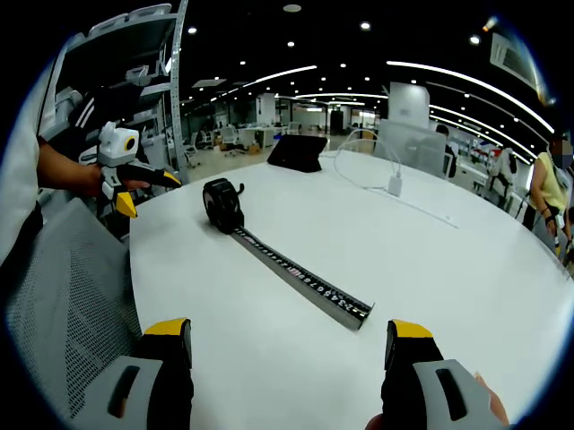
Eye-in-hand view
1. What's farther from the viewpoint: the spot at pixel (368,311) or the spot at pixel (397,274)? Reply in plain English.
the spot at pixel (397,274)
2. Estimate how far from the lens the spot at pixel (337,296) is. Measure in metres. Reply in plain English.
Depth: 0.189m.
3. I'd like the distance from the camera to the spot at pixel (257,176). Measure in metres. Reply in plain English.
I'd estimate 0.561m.
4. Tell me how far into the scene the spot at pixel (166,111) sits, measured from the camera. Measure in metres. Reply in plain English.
Looks like 1.017m.
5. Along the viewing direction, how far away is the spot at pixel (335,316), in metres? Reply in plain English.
Roughly 0.179m from the viewpoint.
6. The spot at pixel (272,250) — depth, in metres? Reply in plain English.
Estimated at 0.265m.
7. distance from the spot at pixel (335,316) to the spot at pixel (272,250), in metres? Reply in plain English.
Straight line: 0.128m.
